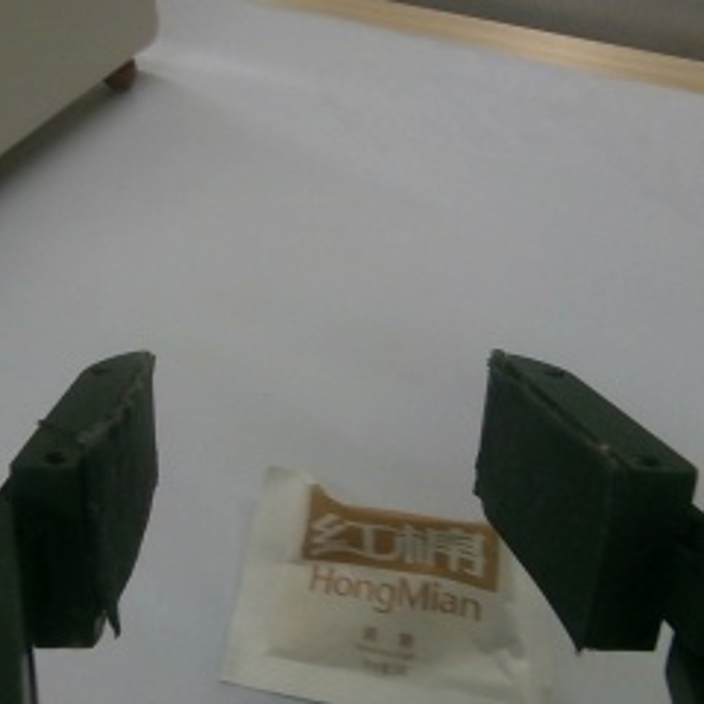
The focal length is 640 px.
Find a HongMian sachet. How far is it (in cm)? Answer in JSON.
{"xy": [388, 596], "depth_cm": 14.3}
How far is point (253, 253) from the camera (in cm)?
22.3
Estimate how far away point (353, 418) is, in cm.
18.2
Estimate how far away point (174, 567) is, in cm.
15.7
